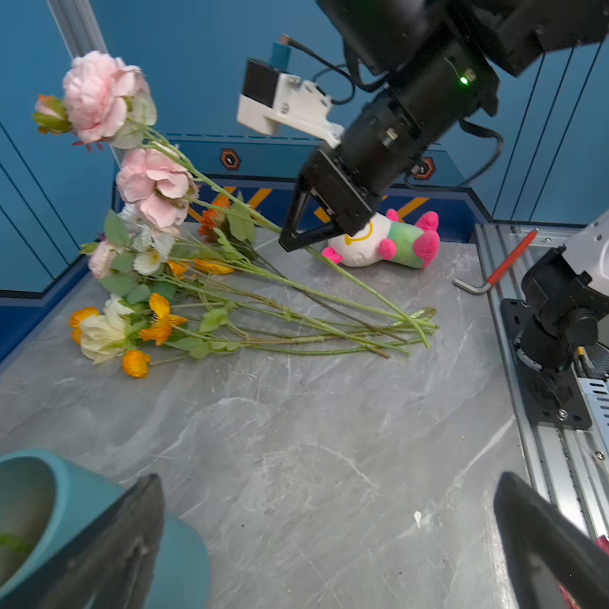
> If the image is revealed gradually from the bottom up, which of the blue vase at (33, 496) or the orange bloom at (158, 333) appears first?
(A) the orange bloom (B) the blue vase
(B) the blue vase
> Leaving out the nearer of the blue vase at (33, 496) and the orange bloom at (158, 333) to the camera, is the orange bloom at (158, 333) the one left?
(A) no (B) yes
(B) yes
> In a selfie-style mirrored version of this photo, is the orange bloom at (158, 333) on the right side?
(A) yes (B) no
(A) yes
> If the photo were rotated 90 degrees clockwise, which would be further left: the orange bloom at (158, 333) or the blue vase at (33, 496)?
(A) the blue vase (B) the orange bloom
(A) the blue vase
